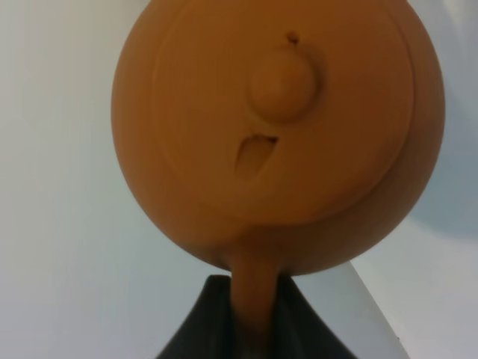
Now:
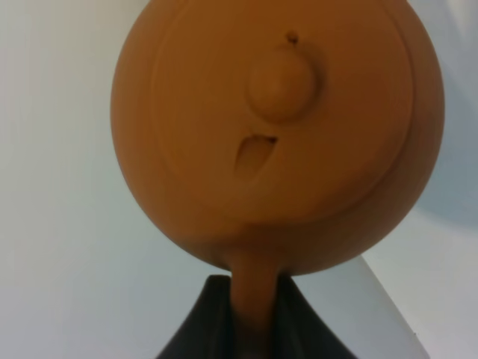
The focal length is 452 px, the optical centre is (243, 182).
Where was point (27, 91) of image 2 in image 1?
[17, 82]
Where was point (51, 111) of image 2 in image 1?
[41, 103]
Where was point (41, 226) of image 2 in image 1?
[26, 219]
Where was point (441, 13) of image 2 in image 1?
[436, 22]
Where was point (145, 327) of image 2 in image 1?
[128, 324]
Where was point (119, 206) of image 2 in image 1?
[107, 201]
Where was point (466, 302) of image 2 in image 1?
[449, 308]
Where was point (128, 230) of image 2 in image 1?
[114, 226]
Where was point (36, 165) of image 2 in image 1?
[23, 157]
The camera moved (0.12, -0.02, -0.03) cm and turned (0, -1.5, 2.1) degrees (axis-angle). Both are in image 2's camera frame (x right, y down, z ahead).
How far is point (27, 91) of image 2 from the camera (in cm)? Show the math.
In image 1: (17, 82)
Lens distortion: small
Corrected for the turn = (17, 82) rotated by (0, 1.5, -2.1) degrees = (28, 91)
Shift in x = 28 - 27 = 1 px, too small to triangulate
Estimated depth ≈ 28.4 cm
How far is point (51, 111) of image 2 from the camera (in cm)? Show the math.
In image 1: (41, 103)
Lens distortion: small
Corrected for the turn = (41, 103) rotated by (0, 1.5, -2.1) degrees = (52, 111)
Shift in x = 52 - 51 = 1 px, too small to triangulate
Estimated depth ≈ 28.8 cm
